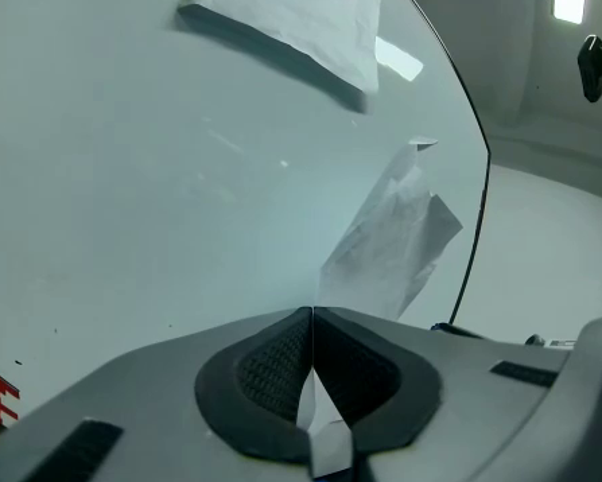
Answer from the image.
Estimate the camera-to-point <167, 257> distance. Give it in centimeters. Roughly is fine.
approximately 12 cm
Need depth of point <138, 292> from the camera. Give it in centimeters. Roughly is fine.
approximately 12 cm
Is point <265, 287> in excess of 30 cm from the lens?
no
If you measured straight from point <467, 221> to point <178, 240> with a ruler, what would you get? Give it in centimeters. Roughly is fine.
approximately 51 cm
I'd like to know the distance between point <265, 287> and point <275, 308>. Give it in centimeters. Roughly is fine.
approximately 2 cm
